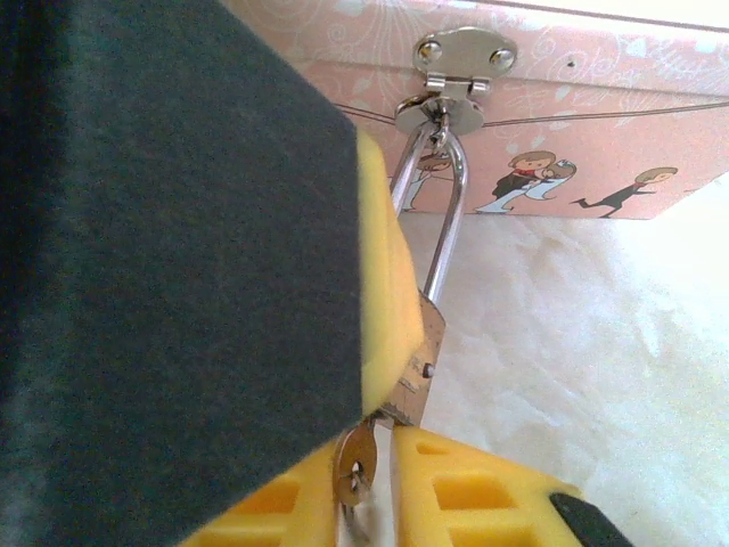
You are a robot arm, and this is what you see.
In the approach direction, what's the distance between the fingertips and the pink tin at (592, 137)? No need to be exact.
~0.06 m
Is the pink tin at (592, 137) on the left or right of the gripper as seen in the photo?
right
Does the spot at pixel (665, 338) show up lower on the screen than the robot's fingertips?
no
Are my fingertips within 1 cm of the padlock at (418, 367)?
no
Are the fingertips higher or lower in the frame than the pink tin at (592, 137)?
lower
